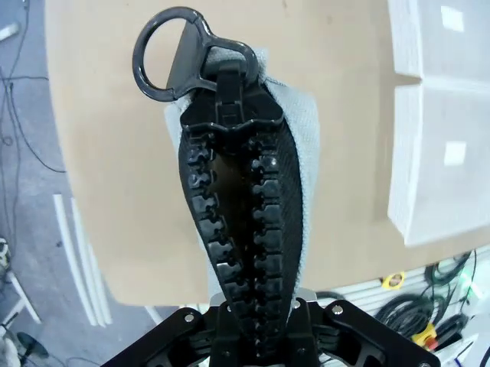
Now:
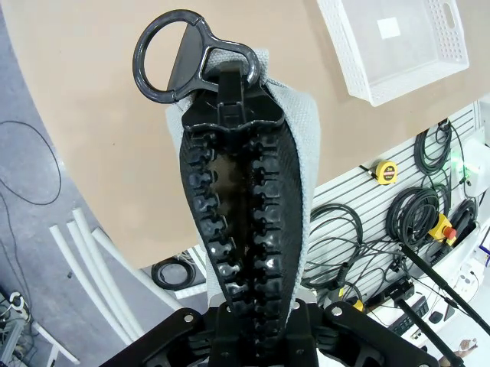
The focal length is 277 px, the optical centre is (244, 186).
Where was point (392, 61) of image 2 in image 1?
[443, 188]
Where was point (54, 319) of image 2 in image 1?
[31, 277]
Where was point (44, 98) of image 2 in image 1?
[67, 115]
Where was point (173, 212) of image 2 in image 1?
[169, 271]
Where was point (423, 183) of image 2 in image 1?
[424, 292]
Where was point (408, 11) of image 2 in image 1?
[480, 136]
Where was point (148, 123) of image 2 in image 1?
[169, 184]
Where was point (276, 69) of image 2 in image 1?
[323, 169]
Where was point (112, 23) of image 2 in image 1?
[160, 59]
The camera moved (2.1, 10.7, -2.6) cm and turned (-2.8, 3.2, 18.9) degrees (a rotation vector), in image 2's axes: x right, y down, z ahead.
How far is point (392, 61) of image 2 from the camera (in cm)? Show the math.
In image 1: (443, 188)
Lens distortion: too large to triangulate
Depth by eye: about 41.2 cm
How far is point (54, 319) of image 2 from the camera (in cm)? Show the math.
In image 1: (31, 277)
Lens distortion: too large to triangulate
Depth by eye: about 147.5 cm
